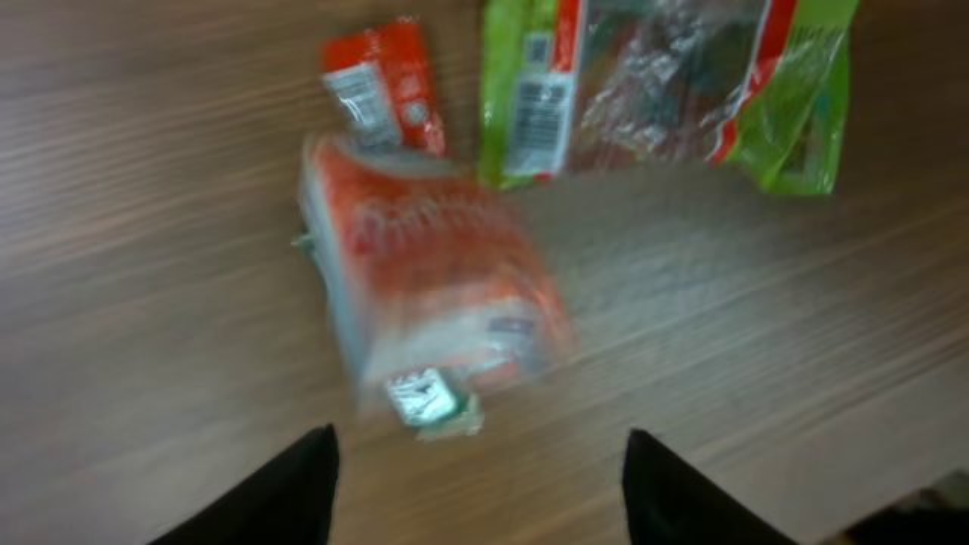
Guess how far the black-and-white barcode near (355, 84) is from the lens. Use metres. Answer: approximately 0.176 m
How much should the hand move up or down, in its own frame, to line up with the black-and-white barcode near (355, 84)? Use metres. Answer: 0.059 m up
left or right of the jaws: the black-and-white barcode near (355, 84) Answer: left
